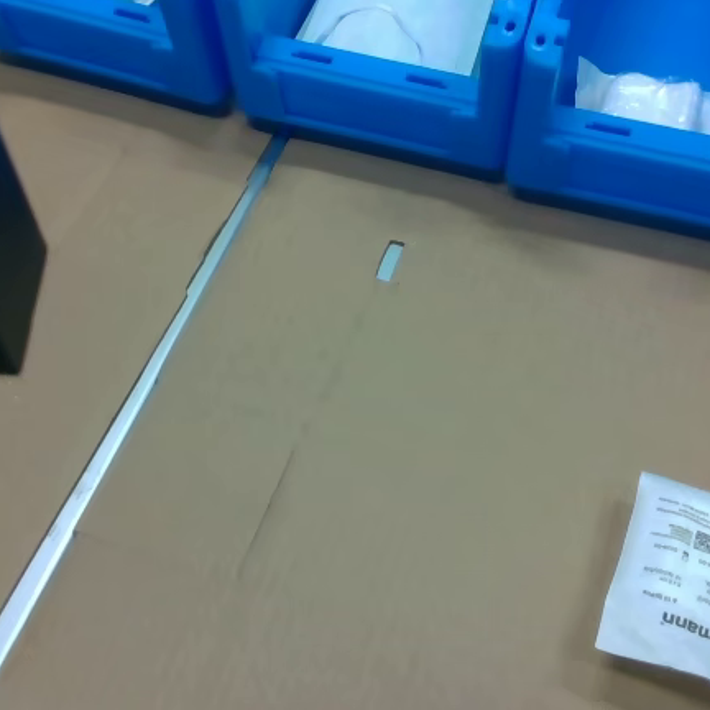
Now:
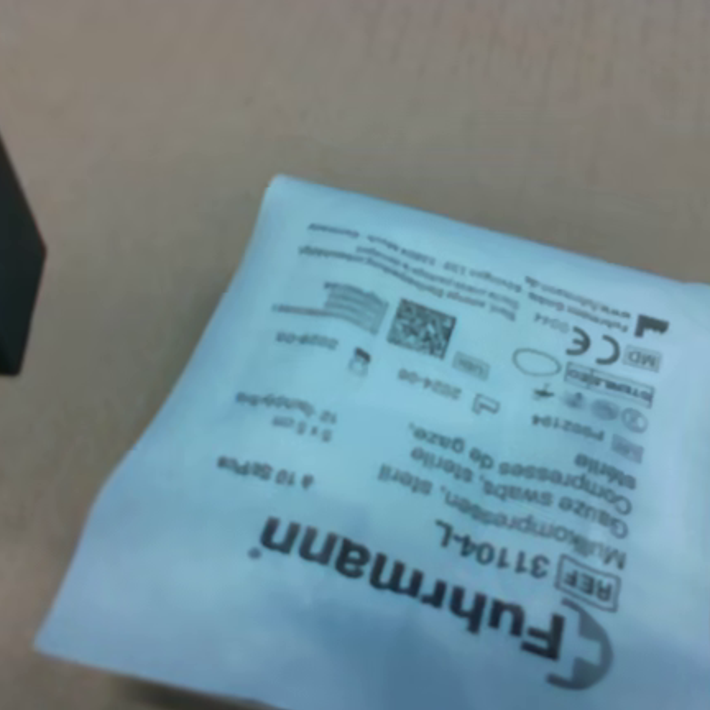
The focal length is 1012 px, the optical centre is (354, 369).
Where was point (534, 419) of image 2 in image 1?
out of view
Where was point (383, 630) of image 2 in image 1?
[704, 649]
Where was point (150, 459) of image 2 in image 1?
[620, 589]
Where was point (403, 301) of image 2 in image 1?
[698, 531]
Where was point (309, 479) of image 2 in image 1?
[675, 599]
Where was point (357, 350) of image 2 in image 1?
[684, 552]
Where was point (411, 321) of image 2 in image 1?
[701, 539]
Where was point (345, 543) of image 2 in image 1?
[689, 621]
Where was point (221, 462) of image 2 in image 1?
[644, 592]
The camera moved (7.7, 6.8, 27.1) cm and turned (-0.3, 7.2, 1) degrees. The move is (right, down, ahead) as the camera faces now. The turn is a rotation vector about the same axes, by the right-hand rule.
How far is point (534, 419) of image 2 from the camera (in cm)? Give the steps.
Same point in image 1: out of view, so can't triangulate
Depth ≈ 13.1 cm
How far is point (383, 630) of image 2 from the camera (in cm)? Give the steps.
Same point in image 1: (704, 649)
Lens distortion: small
Corrected for the turn = (704, 649) rotated by (0.3, -7.2, -1) degrees = (571, 629)
Shift in x = 571 − 383 = 188 px
Pixels from centre = 571 − 354 = 217 px
Depth = (focal length × move right − pixels from centre × move ahead) / shift = (1012 × 7.7 − 217 × 27.1) / 188 = (7792.4 − 5880.7) / 188 = 1911.7 / 188 = 10.2 cm
